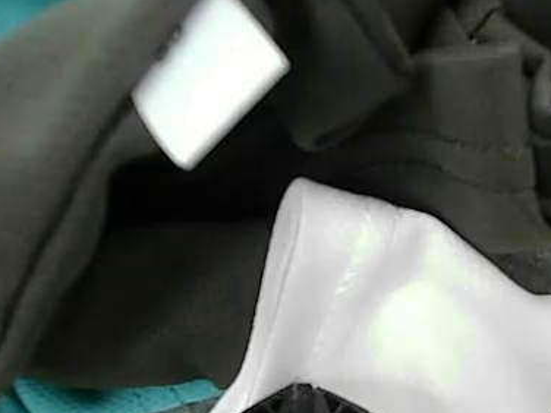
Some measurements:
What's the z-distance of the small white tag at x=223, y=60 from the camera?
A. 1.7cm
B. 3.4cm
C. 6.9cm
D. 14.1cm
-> C.
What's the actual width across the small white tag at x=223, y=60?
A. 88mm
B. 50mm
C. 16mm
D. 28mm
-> C.
